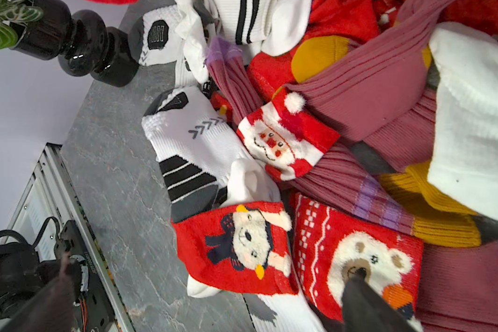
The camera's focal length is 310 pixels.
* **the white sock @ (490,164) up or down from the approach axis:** down
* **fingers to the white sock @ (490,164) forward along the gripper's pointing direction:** 103 millimeters
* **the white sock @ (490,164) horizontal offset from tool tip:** 177 millimeters to the right
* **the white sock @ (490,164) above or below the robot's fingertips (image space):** above
